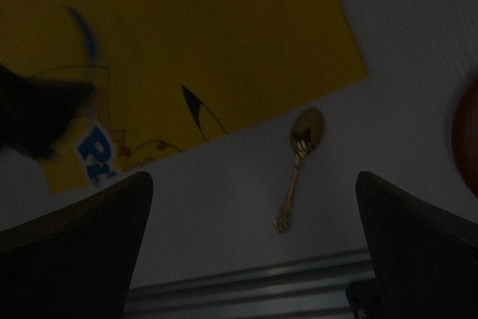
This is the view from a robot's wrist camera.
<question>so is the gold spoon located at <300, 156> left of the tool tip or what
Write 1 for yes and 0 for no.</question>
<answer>0</answer>
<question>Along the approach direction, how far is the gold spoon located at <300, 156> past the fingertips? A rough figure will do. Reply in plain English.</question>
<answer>0.15 meters more.</answer>
